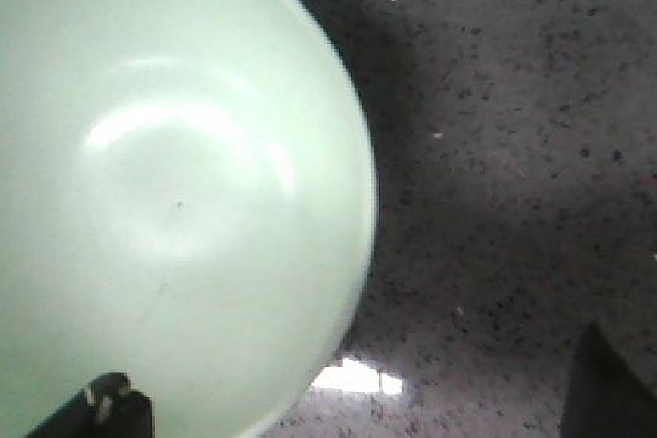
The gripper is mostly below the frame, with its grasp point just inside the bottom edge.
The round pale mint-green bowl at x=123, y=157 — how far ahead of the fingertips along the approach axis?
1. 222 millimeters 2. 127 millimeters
2
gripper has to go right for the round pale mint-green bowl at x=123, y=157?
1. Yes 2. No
2
